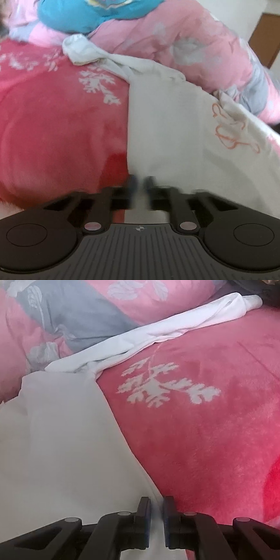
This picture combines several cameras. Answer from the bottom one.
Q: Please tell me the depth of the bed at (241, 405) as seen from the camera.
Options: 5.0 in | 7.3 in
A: 7.3 in
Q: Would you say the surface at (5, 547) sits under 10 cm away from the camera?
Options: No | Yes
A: Yes
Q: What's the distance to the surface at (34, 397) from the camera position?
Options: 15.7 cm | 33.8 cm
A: 33.8 cm
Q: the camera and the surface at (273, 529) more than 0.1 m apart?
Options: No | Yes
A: No
